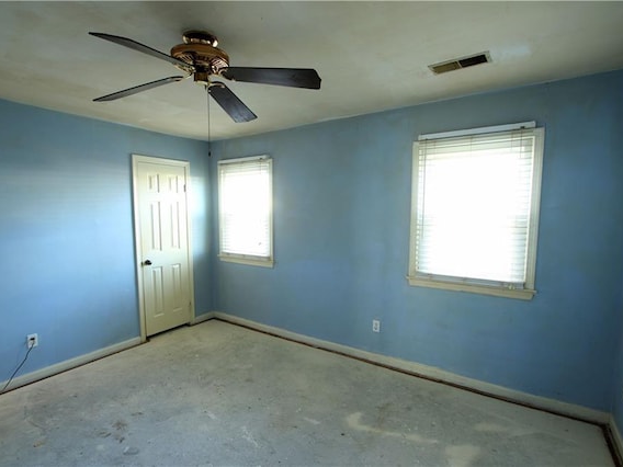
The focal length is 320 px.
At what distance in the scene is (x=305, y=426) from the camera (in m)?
2.25

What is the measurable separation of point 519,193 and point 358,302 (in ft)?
5.53

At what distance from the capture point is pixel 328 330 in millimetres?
3519

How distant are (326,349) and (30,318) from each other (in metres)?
2.80

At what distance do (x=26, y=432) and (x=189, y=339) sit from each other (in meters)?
1.68

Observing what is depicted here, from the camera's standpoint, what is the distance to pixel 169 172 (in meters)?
3.78

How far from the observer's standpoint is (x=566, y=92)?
2338mm

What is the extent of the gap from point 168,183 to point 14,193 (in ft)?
4.76

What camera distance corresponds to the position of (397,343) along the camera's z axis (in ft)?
10.2

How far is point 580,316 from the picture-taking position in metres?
2.39

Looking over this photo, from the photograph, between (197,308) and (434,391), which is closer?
(434,391)

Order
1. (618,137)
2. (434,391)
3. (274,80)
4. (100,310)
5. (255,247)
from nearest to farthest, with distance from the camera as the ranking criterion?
(274,80)
(618,137)
(434,391)
(100,310)
(255,247)

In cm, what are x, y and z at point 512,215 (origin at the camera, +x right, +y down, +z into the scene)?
(153, -14, 253)

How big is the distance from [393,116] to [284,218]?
5.16ft

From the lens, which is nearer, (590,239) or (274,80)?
(274,80)

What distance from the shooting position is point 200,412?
237 centimetres

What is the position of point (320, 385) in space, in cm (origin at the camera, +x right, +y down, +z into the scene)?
(8, 132, 280)

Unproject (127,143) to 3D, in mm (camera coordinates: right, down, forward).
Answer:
(-1984, -975, 3362)

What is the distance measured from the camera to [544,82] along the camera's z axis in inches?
93.9

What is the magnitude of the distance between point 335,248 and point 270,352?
4.30ft

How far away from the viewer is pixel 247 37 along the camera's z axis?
1652 millimetres

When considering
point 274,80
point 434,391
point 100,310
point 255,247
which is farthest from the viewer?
point 255,247
